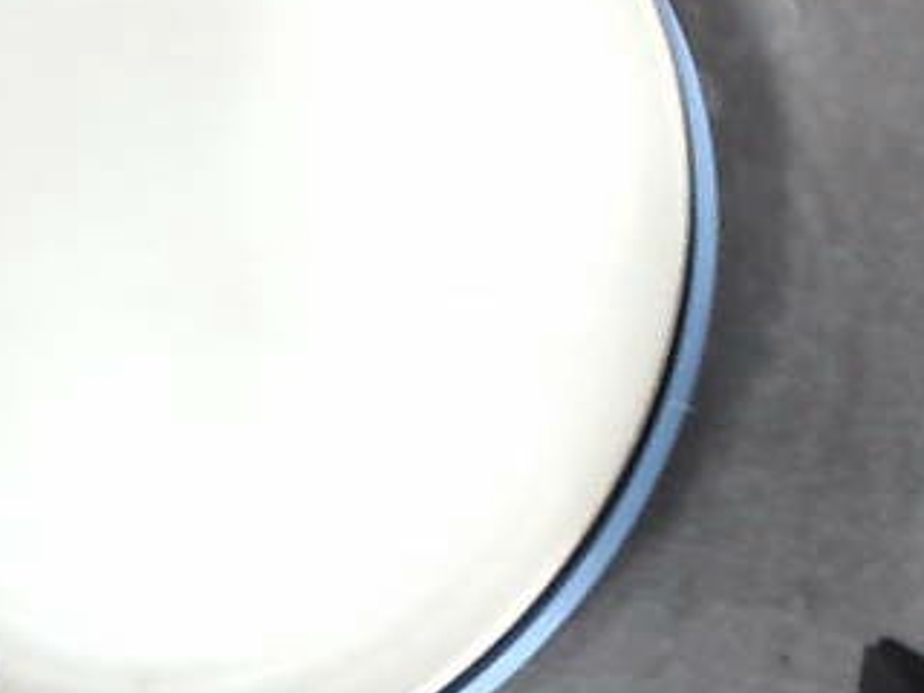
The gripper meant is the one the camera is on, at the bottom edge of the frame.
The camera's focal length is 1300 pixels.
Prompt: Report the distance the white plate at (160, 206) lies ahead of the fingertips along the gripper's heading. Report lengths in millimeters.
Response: 159

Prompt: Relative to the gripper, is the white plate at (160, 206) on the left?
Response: Yes.

